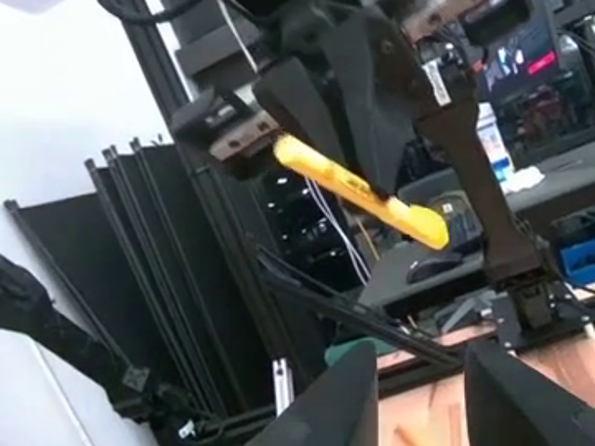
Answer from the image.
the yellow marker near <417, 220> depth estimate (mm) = 244
